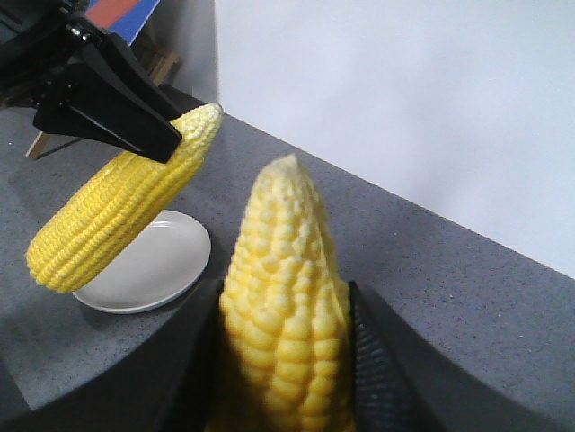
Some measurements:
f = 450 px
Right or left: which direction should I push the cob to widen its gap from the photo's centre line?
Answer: left
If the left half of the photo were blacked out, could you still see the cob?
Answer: no
